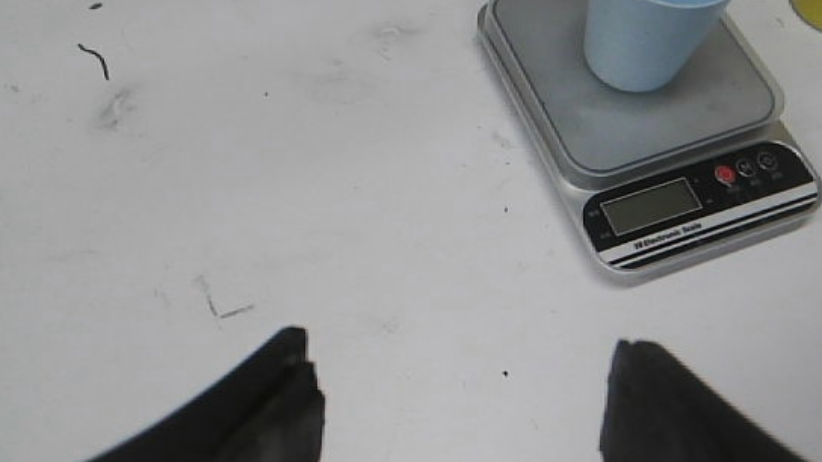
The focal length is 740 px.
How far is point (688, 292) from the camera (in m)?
0.41
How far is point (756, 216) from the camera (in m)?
0.41
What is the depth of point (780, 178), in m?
0.43
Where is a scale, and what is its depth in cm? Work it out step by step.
Position in the image: (674, 177)
Opposite edges: (543, 160), (754, 54)
Span in the image = √((754 - 543)² + (160 - 54)²) = 236 px
True span ≈ 14.7 cm
Distance from the camera = focal length · true span / span in the image = 740 · 14.7 / 236 = 46.1 cm
